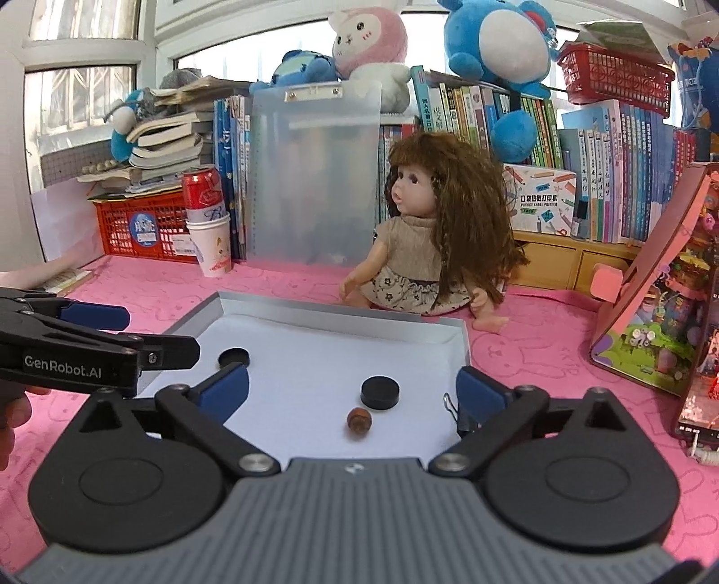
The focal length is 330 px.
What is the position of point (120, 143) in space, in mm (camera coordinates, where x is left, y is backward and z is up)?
(528, -568, 321)

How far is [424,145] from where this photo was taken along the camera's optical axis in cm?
34.9

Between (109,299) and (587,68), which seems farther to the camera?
(109,299)

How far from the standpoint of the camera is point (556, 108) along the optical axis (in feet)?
1.540

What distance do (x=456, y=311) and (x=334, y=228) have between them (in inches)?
9.08

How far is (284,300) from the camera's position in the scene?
389 mm

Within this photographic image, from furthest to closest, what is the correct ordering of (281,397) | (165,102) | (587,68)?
(165,102), (587,68), (281,397)

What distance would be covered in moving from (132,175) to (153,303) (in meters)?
0.294

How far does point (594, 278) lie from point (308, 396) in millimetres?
336

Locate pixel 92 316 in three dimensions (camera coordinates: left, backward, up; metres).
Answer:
(0.183, -0.180, -0.021)

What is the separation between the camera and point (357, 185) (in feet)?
1.629

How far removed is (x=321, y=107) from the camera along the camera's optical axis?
1.559ft

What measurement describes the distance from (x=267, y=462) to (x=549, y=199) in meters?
0.499

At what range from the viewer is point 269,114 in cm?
49.7

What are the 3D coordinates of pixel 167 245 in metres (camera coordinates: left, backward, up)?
(0.385, -0.609, 0.084)

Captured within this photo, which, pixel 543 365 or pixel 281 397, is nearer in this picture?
pixel 281 397

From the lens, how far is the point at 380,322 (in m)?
0.364

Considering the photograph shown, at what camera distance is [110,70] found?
0.585m

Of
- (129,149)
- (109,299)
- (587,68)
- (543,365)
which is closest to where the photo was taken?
(543,365)

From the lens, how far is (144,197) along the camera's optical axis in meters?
0.564

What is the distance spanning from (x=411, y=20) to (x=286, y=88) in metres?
0.342

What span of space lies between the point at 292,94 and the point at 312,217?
21.2cm

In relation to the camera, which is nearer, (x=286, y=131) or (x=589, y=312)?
(x=589, y=312)
